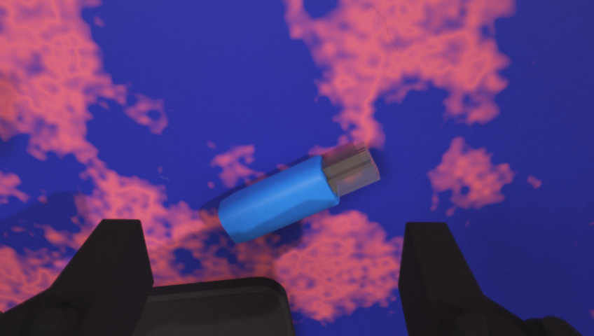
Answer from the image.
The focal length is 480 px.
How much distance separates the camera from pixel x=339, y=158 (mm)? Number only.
151

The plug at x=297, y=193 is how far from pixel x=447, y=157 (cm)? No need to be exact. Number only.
5

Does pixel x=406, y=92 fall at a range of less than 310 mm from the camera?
Yep

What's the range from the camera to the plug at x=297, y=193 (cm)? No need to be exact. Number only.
15

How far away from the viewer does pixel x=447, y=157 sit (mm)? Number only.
161

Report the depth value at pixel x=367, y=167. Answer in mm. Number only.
148

